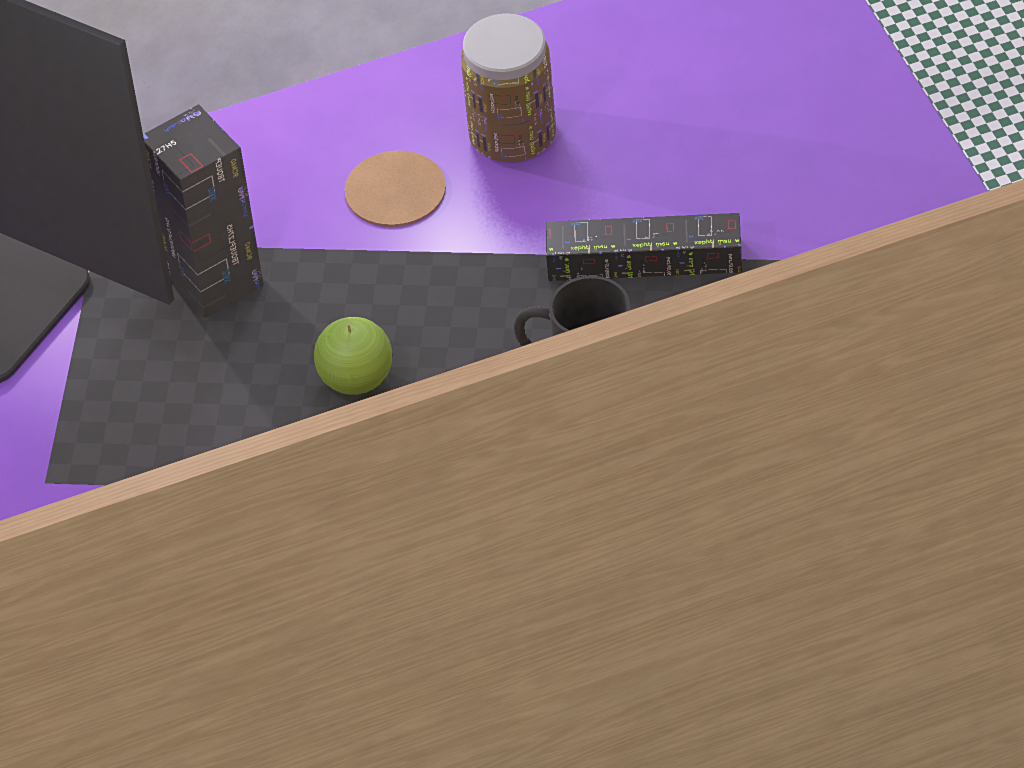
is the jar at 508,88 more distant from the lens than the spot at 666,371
yes
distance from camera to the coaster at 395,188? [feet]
13.6
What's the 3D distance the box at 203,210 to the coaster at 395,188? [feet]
0.8
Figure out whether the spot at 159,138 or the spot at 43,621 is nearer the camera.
spot at 43,621
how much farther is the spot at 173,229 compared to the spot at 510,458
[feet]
1.9
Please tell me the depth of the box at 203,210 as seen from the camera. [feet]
13.0
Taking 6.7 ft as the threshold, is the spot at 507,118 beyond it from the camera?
yes
